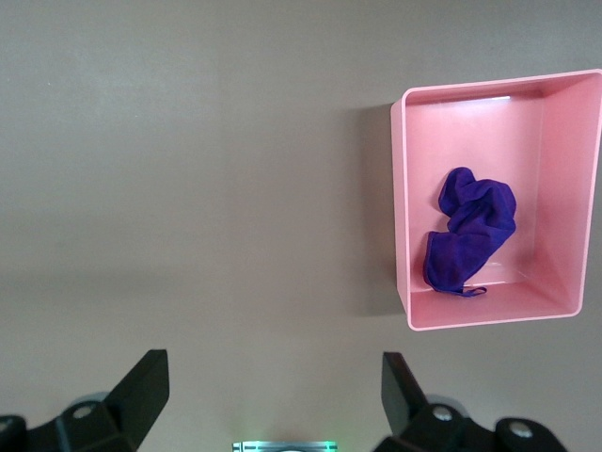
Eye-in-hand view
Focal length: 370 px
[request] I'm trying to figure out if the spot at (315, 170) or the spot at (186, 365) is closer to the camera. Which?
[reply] the spot at (315, 170)
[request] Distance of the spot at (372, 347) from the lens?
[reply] 24.9 inches
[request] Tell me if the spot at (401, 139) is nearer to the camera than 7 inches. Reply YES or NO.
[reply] NO
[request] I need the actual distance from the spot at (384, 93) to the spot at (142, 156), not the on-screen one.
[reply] 14.6 inches
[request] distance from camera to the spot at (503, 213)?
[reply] 19.8 inches
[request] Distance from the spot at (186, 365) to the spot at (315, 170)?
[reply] 16.1 inches
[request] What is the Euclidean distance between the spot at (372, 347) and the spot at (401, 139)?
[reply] 14.2 inches
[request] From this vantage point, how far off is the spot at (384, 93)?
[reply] 20.6 inches
